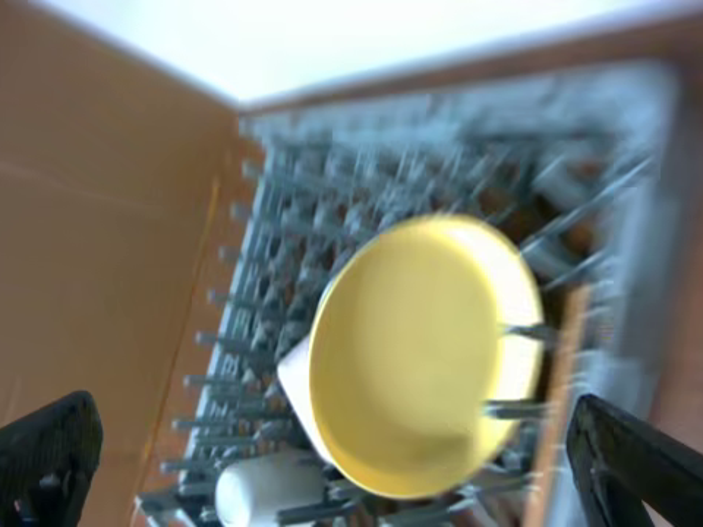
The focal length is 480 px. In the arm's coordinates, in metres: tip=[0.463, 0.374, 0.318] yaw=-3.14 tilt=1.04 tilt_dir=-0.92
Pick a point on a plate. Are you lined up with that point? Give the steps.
Plate: at (428, 352)
Where the gripper would land if lowered straight down: (684, 430)
Error right in the picture ≈ -0.165 m
Error up in the picture ≈ 0.062 m
Picture right, in the arm's axes = (cos(yaw), sin(yaw)) = (cos(-3.14), sin(-3.14)) = (-1.000, -0.002)
Picture up, in the arm's axes = (-sin(yaw), cos(yaw)) = (0.002, -1.000)
Move = error right × picture right + error up × picture up = -0.165 × (-1.000, -0.002) + 0.062 × (0.002, -1.000) = (0.165, -0.062) m
Target = tip + move = (0.463, 0.374) + (0.165, -0.062) = (0.628, 0.312) m
Distance to move = √(0.165² + (-0.062)²) = 0.176 m
Lined up (within 0.02 m)? 0.176 ≥ 0.02, so no
